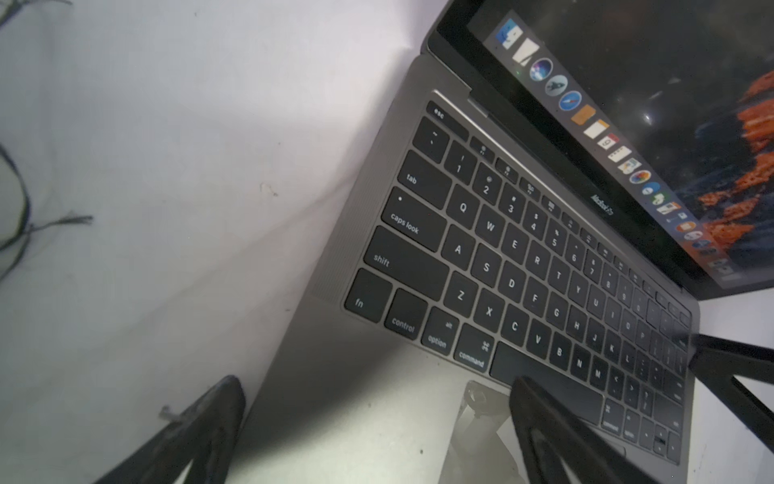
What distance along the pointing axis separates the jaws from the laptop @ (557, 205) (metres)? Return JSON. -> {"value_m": 0.087}
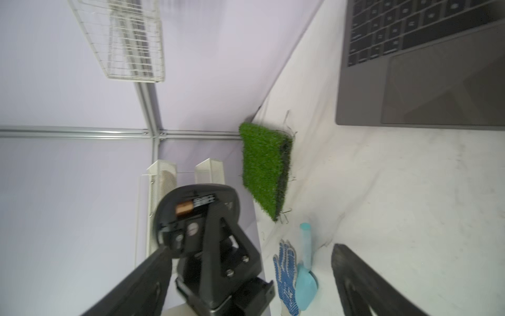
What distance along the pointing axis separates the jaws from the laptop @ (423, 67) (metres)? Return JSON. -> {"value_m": 0.172}
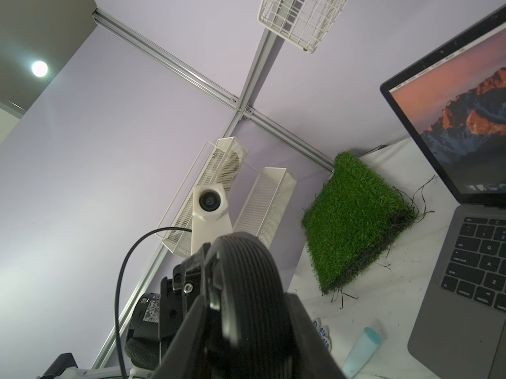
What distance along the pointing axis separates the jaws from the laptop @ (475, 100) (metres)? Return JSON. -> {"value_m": 0.187}
